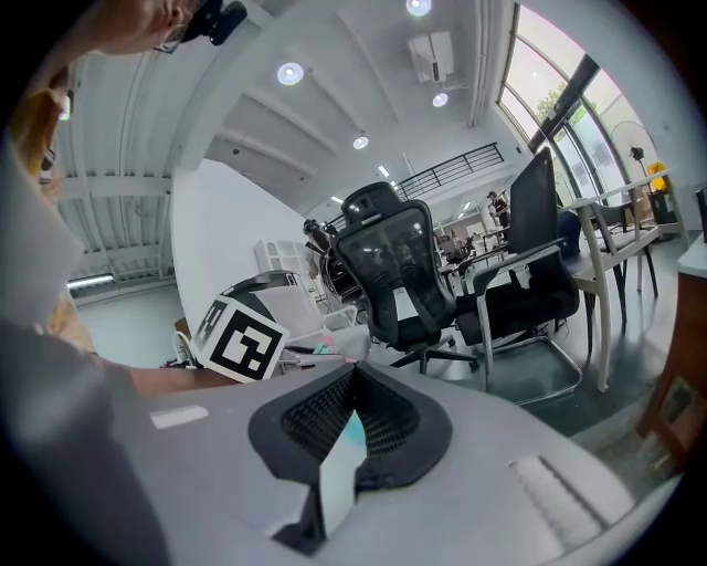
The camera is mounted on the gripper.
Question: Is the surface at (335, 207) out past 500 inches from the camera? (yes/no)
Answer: no

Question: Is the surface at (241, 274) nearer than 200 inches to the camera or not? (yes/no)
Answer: yes

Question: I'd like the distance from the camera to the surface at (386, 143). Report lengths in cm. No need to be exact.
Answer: The camera is 475 centimeters from the surface at (386, 143).

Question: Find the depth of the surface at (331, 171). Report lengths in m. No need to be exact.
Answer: Roughly 5.59 meters.

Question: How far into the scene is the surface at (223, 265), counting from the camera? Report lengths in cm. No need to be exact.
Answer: I'd estimate 187 centimeters.

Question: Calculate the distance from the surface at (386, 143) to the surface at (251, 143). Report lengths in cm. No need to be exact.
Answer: roughly 441 centimeters

